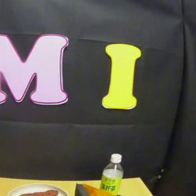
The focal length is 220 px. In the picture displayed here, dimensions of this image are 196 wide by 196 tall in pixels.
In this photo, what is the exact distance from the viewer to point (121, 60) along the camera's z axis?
34.85 inches

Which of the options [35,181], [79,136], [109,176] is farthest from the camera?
[79,136]

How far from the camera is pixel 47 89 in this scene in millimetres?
792

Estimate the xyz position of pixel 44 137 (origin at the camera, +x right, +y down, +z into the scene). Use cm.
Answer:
(-20.3, 17.9, 80.7)

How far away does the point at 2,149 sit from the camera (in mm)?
759

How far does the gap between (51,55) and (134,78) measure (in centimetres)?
36.4

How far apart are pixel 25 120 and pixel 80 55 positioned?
1.180 feet

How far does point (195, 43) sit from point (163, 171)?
0.72 m

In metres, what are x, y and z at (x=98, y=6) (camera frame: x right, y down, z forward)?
(0.028, -0.428, 0.831)

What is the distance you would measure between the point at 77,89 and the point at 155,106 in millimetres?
377

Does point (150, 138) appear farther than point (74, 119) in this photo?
Yes

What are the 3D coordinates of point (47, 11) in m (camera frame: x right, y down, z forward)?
(-0.174, -0.387, 0.762)

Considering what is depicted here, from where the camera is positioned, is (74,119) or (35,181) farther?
(74,119)

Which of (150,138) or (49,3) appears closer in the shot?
(49,3)

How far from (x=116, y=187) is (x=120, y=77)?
49.5 cm

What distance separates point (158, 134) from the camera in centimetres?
99.2

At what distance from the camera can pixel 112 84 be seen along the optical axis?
88.0 centimetres

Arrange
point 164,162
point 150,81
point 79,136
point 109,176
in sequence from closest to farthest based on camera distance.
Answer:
1. point 109,176
2. point 79,136
3. point 150,81
4. point 164,162

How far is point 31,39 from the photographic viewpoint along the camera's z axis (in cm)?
75.4

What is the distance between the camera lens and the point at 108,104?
0.88 meters

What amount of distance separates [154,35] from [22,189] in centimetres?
88.4

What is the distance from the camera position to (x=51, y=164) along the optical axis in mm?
828

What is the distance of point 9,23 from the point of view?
720 millimetres
